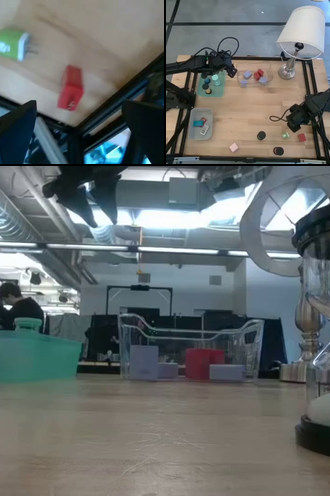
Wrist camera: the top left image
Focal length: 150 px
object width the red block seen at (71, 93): 0.031 meters
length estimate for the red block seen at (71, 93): 0.070 meters
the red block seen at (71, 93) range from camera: 0.212 meters
